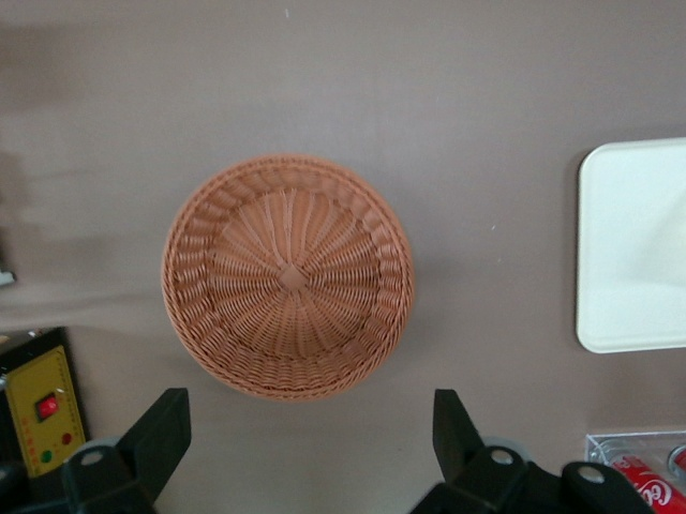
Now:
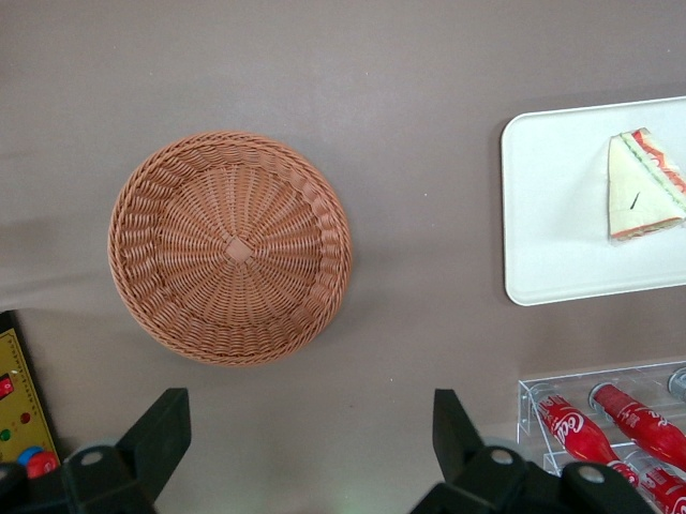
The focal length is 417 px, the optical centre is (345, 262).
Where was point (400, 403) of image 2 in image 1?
hidden
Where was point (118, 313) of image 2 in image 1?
[165, 335]
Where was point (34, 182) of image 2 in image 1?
[94, 199]
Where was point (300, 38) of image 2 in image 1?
[370, 61]
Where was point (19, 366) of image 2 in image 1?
[65, 385]
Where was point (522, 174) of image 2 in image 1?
[601, 209]
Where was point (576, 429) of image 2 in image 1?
[662, 501]
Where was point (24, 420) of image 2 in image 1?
[65, 441]
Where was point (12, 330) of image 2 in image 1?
[61, 347]
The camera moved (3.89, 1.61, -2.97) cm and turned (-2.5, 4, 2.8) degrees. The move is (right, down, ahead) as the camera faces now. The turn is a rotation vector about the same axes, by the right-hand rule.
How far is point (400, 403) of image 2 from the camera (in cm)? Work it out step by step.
Same point in image 1: hidden, so can't triangulate
Depth by eye ≈ 62.6 cm
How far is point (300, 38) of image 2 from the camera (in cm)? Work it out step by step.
Same point in image 1: (370, 61)
Lens distortion: small
Corrected for the turn = (370, 61) rotated by (2.5, -4, -2.8) degrees = (331, 38)
Shift in x = 331 − 300 = 31 px
Pixels from centre = 331 − 345 = -14 px
Depth = (focal length × move right − pixels from centre × move ahead) ÷ shift = (417 × 3.89 − (-14) × (-2.97)) ÷ 31 = (1622.13 − 41.58) ÷ 31 = 1580.55 ÷ 31 = 51.0 cm
